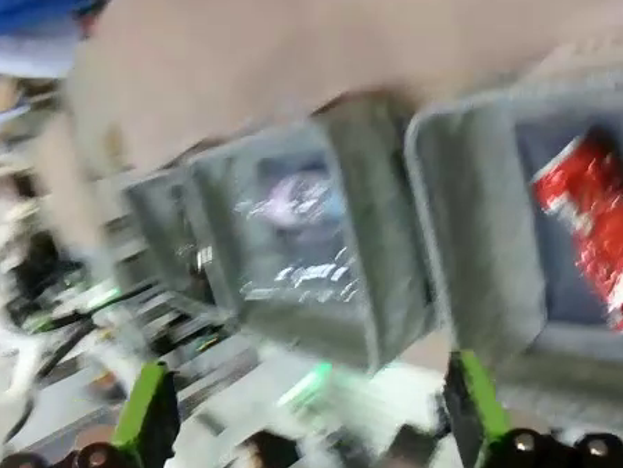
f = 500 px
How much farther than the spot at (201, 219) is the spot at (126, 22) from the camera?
153 millimetres.
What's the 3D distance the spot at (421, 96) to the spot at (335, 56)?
104 millimetres.
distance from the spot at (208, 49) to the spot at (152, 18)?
165 millimetres.
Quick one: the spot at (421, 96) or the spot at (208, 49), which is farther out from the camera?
The spot at (208, 49).
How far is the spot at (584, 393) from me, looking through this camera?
311 millimetres.
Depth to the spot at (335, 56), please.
453 millimetres.
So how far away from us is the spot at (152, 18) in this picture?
697 millimetres.
